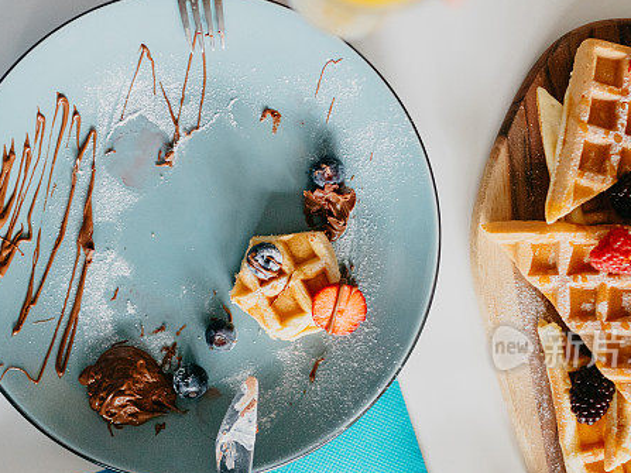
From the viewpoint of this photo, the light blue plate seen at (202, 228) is 52.0 cm away.
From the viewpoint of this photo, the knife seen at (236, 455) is 49.4 cm away.
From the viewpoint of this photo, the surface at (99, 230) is 51.9 cm away.
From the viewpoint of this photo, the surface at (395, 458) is 52.7 cm away.
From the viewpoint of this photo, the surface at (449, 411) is 53.1 cm away.
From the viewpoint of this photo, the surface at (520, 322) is 52.9 cm away.
